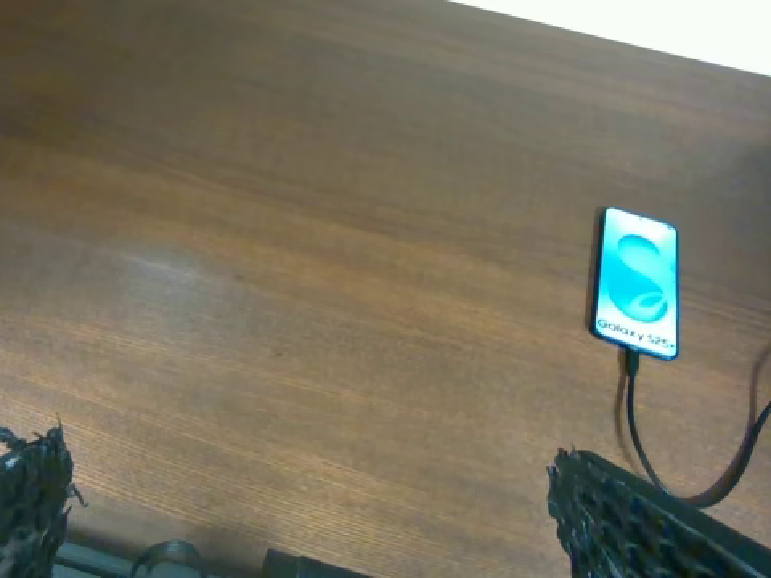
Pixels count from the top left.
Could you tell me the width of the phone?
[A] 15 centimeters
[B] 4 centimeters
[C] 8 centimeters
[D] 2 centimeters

[C] 8 centimeters

